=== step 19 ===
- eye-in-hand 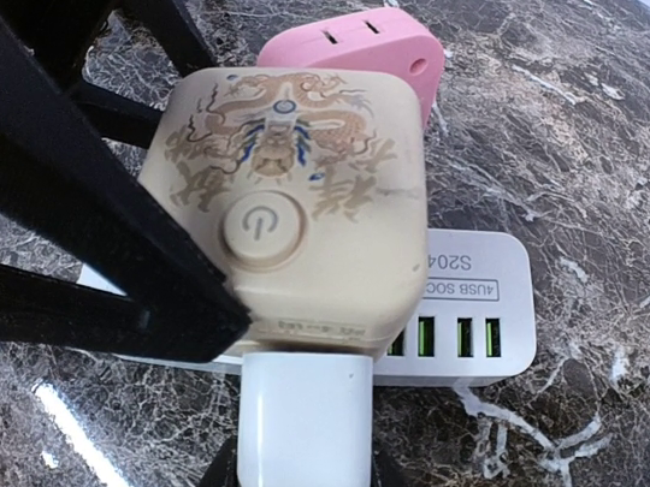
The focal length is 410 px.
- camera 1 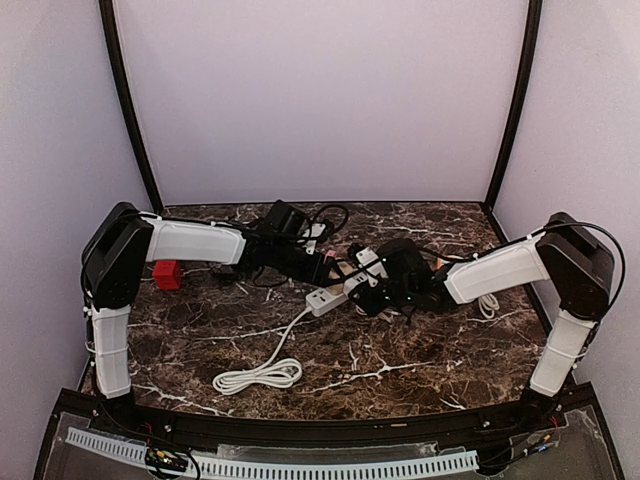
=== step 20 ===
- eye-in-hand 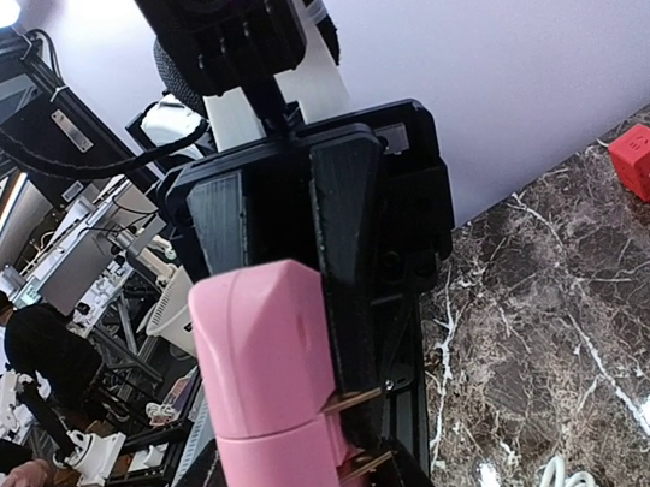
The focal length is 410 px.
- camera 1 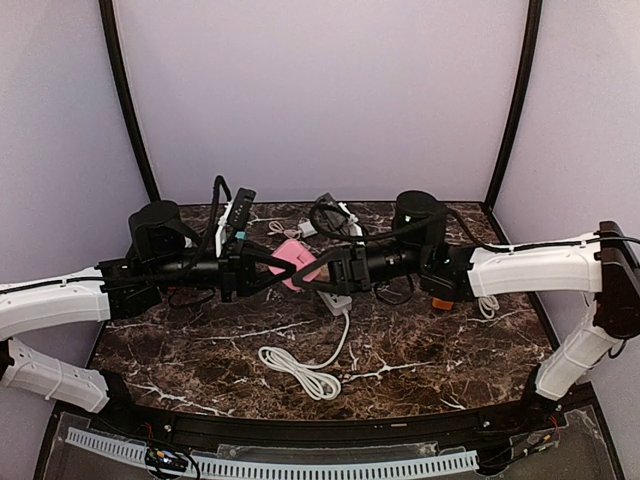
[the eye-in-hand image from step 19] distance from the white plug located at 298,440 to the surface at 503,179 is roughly 15 cm
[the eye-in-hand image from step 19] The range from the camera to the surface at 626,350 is 14 cm.
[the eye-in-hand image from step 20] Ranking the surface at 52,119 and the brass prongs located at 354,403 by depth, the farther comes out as the surface at 52,119.
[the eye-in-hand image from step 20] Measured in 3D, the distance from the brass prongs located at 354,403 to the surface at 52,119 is 87 cm.
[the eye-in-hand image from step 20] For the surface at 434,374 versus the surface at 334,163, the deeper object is the surface at 434,374.
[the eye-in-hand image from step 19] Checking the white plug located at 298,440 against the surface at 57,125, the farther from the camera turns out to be the white plug located at 298,440.
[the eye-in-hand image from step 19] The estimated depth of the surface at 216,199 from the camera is 6 cm.
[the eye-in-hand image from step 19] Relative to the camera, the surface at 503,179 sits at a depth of 18 cm.
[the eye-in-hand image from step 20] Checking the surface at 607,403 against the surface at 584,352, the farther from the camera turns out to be the surface at 584,352.
